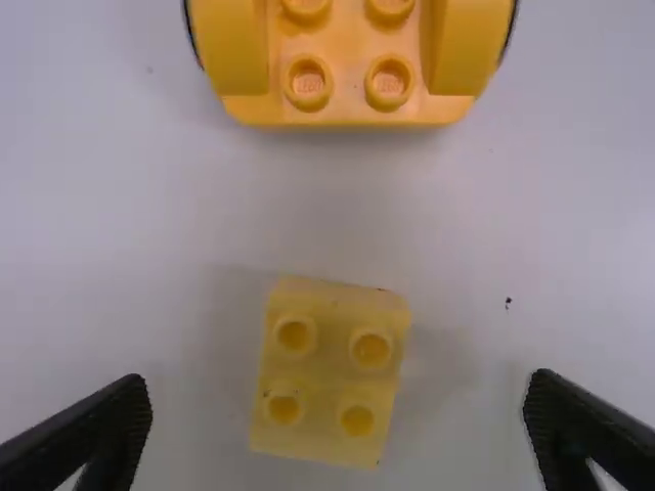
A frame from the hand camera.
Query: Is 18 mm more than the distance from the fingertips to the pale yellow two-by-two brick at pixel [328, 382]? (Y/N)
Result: Y
